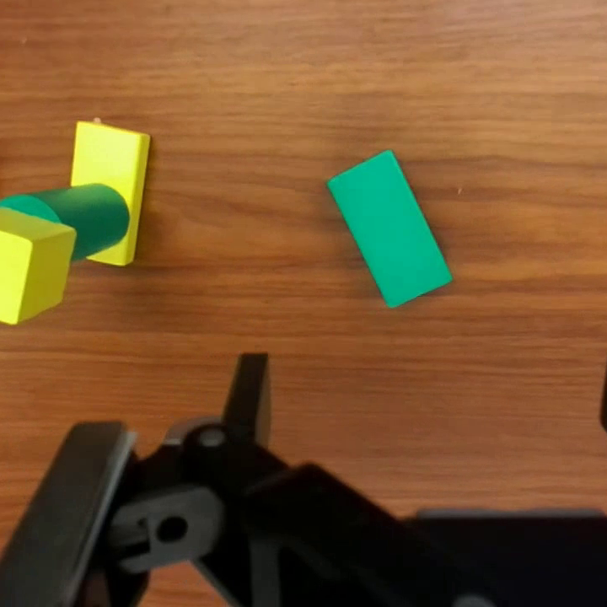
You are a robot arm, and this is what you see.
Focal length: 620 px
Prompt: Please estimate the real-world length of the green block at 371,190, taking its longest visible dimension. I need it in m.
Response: 0.058 meters

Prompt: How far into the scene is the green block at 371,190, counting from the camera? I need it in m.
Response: 0.246 meters

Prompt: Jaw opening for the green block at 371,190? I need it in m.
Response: 0.028 meters

